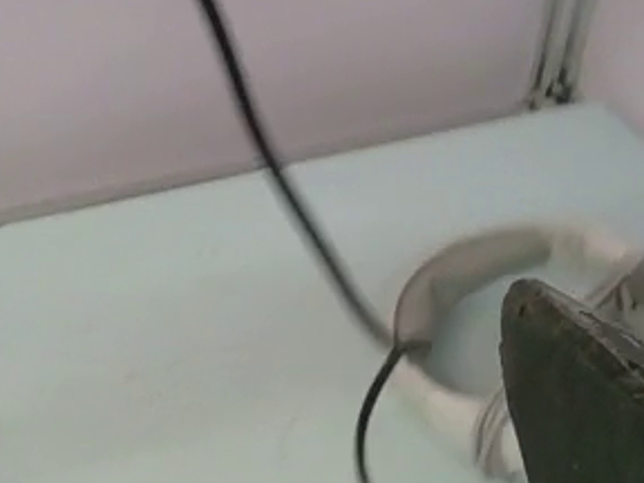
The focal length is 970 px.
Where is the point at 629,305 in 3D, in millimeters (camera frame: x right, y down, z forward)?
(158, 32, 516)

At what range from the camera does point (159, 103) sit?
77.4 centimetres

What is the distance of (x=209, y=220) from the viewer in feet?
2.324

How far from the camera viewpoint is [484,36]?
34.19 inches

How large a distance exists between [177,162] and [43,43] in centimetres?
16.6

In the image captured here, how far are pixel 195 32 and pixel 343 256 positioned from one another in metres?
0.217

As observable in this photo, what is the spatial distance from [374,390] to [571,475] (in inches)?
18.80

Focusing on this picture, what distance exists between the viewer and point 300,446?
56.1cm

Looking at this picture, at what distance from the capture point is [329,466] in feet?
1.816

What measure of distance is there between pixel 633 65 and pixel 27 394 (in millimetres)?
557

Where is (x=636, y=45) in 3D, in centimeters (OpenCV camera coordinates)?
(25.8, -16.3, 81.3)

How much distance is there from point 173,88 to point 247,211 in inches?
5.13

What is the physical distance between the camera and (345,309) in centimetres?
64.7

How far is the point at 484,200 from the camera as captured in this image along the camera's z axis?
2.445 feet

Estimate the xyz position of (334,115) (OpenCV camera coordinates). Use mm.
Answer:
(9, -113, 857)

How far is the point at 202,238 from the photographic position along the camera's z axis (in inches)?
27.30

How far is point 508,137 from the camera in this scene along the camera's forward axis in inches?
31.91

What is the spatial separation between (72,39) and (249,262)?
0.218 metres
